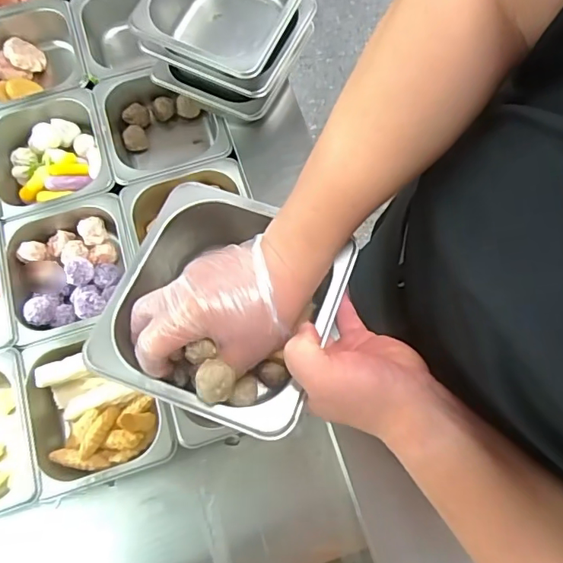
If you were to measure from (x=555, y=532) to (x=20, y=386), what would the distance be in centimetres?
56.1

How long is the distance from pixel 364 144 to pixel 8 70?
0.735 metres

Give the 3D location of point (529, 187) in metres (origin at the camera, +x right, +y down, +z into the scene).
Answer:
(0.135, -0.051, 0.270)

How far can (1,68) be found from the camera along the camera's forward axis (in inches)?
32.02

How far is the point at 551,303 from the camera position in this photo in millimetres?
249

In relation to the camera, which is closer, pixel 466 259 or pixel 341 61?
pixel 466 259

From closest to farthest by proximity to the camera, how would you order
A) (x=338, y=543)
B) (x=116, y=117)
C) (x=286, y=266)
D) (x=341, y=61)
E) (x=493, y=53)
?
(x=493, y=53), (x=286, y=266), (x=338, y=543), (x=116, y=117), (x=341, y=61)

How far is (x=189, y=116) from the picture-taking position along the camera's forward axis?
768 millimetres

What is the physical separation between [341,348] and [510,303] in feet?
0.506

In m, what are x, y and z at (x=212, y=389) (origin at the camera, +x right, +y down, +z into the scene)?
(-0.045, 0.070, 0.336)

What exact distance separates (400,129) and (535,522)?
245mm

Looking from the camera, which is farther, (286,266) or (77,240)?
(77,240)

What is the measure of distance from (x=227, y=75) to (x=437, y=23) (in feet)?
1.100

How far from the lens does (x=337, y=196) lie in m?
0.336

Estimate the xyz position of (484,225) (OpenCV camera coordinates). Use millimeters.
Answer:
(123, -34, 299)

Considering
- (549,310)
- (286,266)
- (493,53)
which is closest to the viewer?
(549,310)

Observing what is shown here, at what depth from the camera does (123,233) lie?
0.678 meters

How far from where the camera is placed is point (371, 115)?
0.311m

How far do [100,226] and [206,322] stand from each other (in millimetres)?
406

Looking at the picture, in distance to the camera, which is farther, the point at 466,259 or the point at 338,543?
the point at 338,543

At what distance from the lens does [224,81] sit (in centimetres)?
58.6

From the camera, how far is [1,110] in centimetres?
74.6

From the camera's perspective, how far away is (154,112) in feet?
2.586
